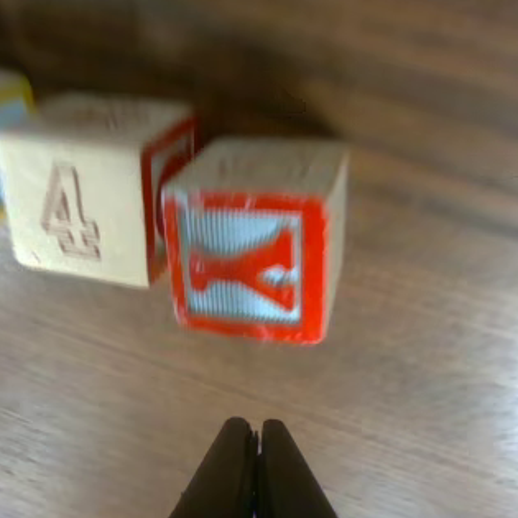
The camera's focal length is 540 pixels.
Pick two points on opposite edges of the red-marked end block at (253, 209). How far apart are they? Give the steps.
Real span ≈ 4.0 cm
Edges: (249, 336), (256, 140)
Apparent span = √((256 - 249)² + (336 - 140)²) = 196 px
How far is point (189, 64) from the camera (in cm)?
11.4
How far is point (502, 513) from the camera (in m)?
0.15
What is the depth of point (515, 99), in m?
0.10
